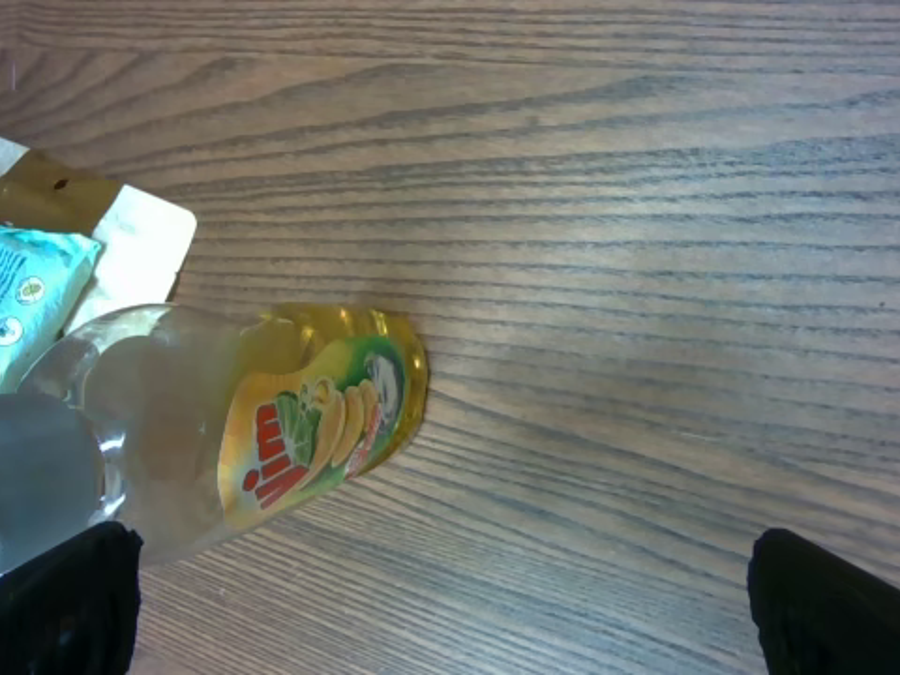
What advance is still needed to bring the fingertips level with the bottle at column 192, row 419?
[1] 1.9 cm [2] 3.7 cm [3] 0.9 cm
2
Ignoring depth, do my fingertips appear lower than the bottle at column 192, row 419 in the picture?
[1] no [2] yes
2
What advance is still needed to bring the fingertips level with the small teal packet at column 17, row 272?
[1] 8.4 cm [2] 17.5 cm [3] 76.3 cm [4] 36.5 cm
2
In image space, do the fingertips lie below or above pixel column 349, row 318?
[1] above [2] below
2
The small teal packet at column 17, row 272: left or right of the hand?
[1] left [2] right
1
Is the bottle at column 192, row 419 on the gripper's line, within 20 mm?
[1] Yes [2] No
2
